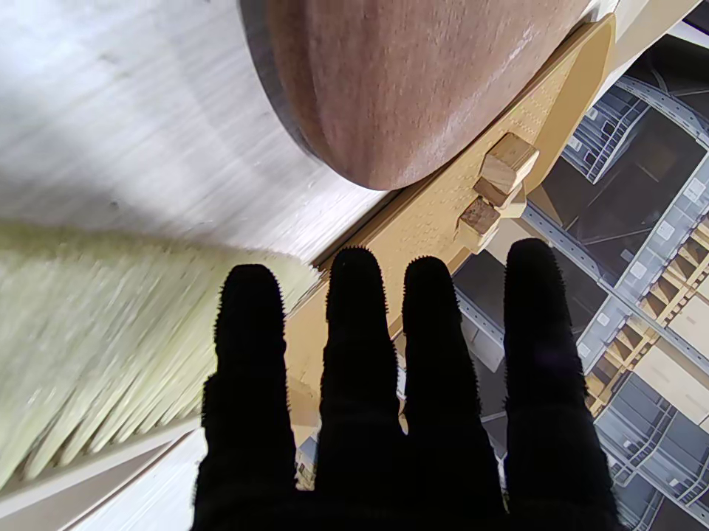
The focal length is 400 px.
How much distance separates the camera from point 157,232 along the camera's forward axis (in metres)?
0.117

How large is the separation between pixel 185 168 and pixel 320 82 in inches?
1.66

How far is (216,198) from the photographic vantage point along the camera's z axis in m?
0.125

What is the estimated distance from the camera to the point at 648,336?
591mm

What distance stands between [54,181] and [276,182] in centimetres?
6.6

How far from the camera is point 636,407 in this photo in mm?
582

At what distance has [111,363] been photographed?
0.402 ft

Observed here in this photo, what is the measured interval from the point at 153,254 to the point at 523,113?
291 millimetres

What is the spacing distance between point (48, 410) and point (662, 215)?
75.8 centimetres

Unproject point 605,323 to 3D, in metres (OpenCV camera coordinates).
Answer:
(0.394, 0.091, 0.612)

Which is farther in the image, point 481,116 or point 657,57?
point 657,57

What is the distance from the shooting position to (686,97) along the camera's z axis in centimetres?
61.7

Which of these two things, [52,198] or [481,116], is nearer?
[52,198]

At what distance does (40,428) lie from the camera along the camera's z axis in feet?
0.377

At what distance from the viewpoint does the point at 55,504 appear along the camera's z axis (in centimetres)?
14.1

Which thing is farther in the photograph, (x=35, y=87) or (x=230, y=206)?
(x=230, y=206)

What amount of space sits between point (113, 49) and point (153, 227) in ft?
0.158

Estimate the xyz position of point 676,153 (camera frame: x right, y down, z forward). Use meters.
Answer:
(0.511, -0.179, 0.607)

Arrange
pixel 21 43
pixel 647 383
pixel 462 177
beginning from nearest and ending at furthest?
pixel 21 43 → pixel 462 177 → pixel 647 383

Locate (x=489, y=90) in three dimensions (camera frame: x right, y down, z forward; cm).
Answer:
(6.7, -8.7, 19.6)

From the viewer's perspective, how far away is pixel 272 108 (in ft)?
0.389

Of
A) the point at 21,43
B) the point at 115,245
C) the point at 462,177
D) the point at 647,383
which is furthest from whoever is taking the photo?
the point at 647,383

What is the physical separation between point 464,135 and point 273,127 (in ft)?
0.404
